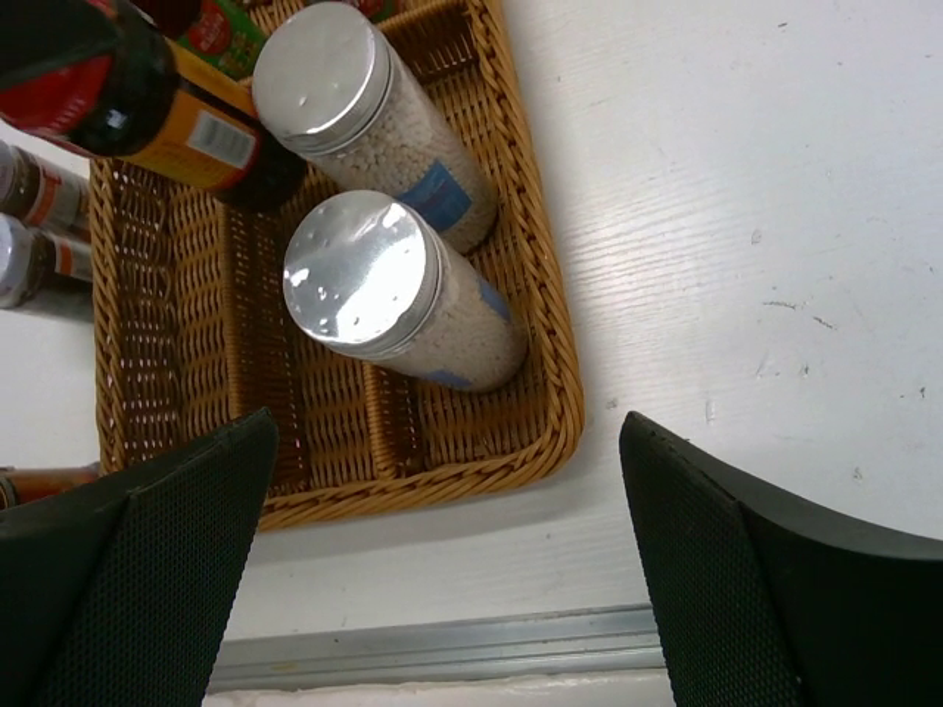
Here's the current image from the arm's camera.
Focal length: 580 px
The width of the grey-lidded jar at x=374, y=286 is 0.054m.
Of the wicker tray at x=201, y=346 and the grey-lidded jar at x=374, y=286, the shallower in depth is the grey-lidded jar.
